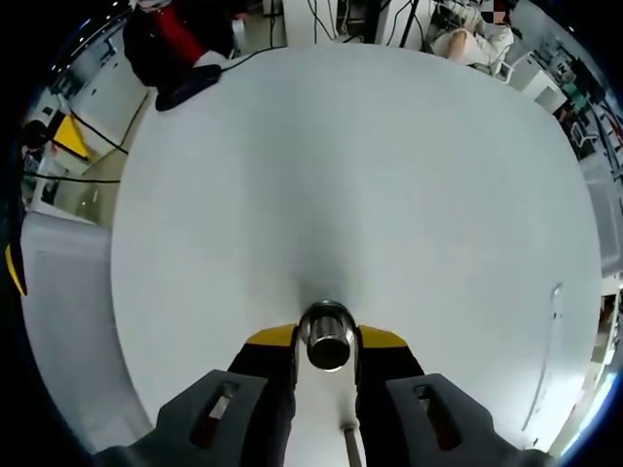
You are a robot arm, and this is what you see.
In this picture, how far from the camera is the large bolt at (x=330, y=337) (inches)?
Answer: 3.2 inches.
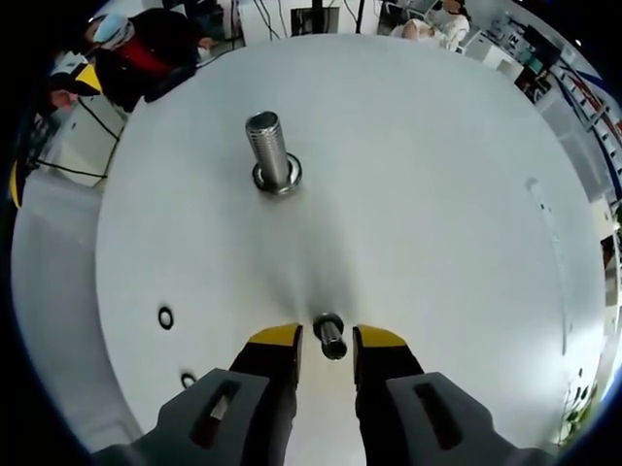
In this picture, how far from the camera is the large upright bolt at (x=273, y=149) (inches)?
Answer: 4.1 inches.
